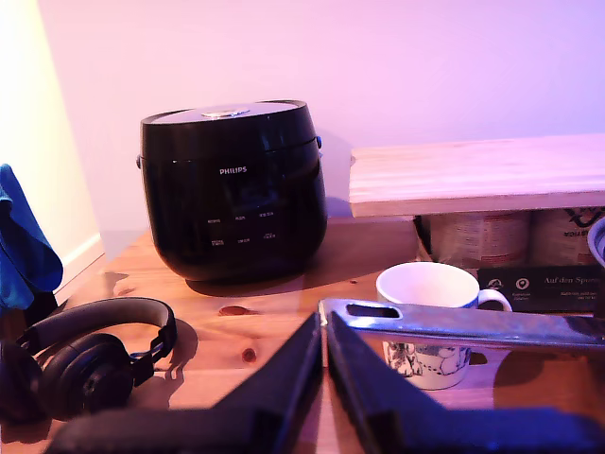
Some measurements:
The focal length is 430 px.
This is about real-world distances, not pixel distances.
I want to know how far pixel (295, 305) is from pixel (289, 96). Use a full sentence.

The segment joining pixel (295, 305) and pixel (289, 96) has a length of 0.352m.

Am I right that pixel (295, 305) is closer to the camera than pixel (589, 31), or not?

Yes

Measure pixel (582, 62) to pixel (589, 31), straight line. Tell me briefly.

Measured point to point, pixel (582, 62) and pixel (589, 31) are 0.044m apart.

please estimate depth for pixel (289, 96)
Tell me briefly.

Pixel (289, 96) has a depth from the camera of 0.670m.

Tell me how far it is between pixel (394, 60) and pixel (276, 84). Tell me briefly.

Taking depth into account, pixel (394, 60) and pixel (276, 84) are 0.183m apart.

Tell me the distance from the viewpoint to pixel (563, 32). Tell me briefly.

Along the camera's viewing axis, pixel (563, 32) is 0.633m out.

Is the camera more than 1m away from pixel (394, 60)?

No

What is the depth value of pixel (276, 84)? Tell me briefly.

Pixel (276, 84) appears at a camera distance of 0.664m.

